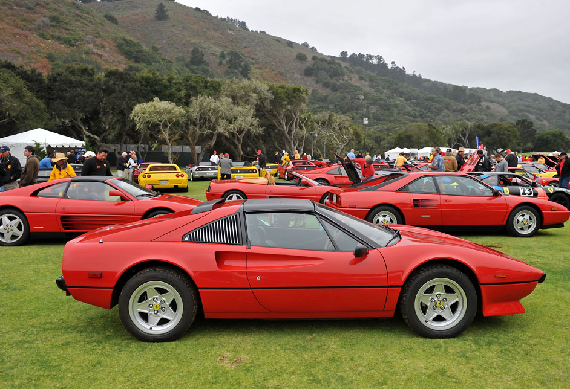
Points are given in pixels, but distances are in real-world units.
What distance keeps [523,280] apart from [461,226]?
425 cm

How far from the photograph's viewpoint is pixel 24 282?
210 inches

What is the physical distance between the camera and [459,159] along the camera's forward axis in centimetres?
1449

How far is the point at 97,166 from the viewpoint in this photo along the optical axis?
30.1 feet

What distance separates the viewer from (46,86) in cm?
4633

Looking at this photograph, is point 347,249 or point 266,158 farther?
point 266,158

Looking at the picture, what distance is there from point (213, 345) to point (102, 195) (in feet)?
15.9

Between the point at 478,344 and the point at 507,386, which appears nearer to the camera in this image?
the point at 507,386

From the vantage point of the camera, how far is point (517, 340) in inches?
143

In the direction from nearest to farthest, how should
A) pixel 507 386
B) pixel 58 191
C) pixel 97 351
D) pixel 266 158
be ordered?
1. pixel 507 386
2. pixel 97 351
3. pixel 58 191
4. pixel 266 158

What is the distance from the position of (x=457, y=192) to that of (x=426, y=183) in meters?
0.58

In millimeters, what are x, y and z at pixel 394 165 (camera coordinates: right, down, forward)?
(5597, -1475, 21472)

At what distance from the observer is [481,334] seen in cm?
377

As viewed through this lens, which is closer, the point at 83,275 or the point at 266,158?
the point at 83,275

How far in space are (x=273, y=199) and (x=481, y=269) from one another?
2.02m

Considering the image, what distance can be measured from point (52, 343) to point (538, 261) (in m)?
6.34

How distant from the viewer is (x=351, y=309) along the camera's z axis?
12.0 feet

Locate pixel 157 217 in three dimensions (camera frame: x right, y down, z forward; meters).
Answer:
(-1.31, 0.24, 4.35)

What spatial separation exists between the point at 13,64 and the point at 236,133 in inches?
992

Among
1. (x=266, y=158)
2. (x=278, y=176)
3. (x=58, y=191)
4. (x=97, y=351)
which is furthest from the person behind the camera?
(x=266, y=158)

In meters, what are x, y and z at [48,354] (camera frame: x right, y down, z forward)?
(-1.92, 1.30, 3.47)

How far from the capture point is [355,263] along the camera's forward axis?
11.8 ft

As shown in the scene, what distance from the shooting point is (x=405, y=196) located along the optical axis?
25.5 feet
